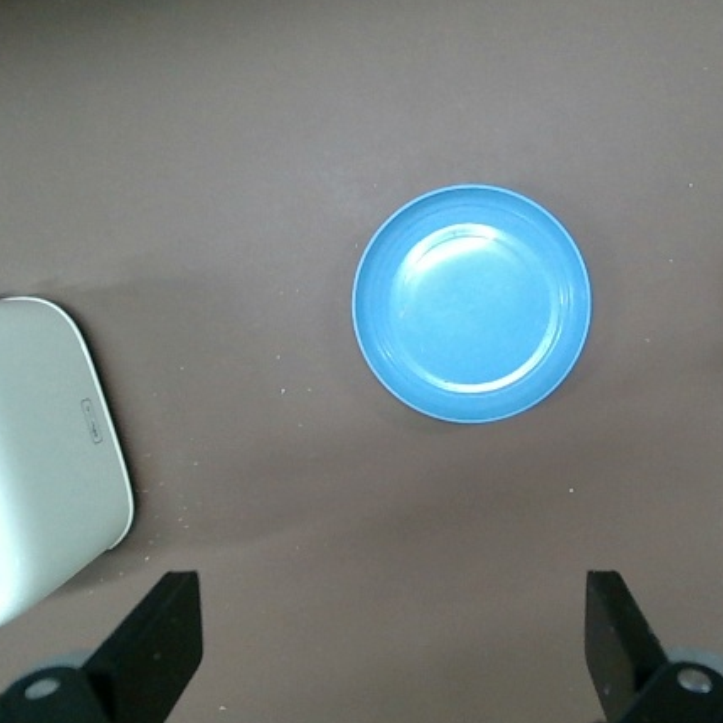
For the toaster to come late in a sideways sweep across the picture, which side should the sweep start on, right or left?
A: right
B: left
-> A
Moving the toaster which way, left or right, would make it less off-centre in the picture?
A: left
B: right
-> B
If this photo were printed as a transparency, would the blue plate at (471, 289) appear on the left or right when viewed face-up?
A: left
B: right
-> B
